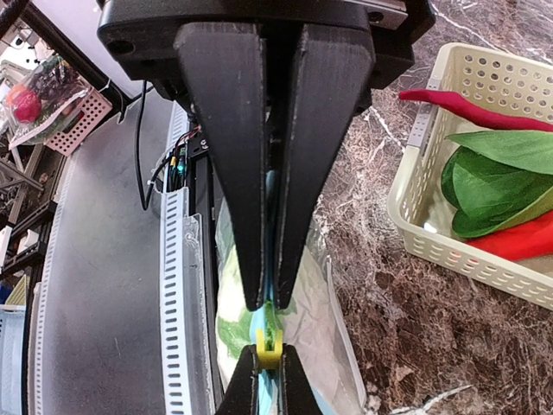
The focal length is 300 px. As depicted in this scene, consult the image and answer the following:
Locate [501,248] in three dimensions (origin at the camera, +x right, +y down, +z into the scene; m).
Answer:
(0.185, 0.032, 0.183)

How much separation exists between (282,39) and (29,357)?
0.692 metres

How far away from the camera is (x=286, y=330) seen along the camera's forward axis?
100mm

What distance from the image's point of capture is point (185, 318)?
0.311m

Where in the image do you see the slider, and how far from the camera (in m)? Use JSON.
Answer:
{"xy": [268, 346], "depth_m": 0.087}

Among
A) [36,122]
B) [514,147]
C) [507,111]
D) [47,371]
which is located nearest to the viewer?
[514,147]

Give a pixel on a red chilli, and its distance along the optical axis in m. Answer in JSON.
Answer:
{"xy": [467, 107], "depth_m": 0.199}

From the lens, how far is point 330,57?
0.204 feet

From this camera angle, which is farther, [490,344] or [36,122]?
[36,122]

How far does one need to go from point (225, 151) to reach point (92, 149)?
0.701 metres

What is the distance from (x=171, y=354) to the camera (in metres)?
0.297

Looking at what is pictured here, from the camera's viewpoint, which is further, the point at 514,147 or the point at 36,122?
the point at 36,122

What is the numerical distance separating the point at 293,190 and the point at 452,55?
274 mm

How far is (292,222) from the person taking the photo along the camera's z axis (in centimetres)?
7.7

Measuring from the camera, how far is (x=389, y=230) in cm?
26.4

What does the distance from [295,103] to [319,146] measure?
1.2 centimetres

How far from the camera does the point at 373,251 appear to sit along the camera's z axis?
262 mm

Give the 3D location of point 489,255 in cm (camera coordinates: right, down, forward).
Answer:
(13.6, 2.9, 14.5)

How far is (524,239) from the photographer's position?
0.569 ft
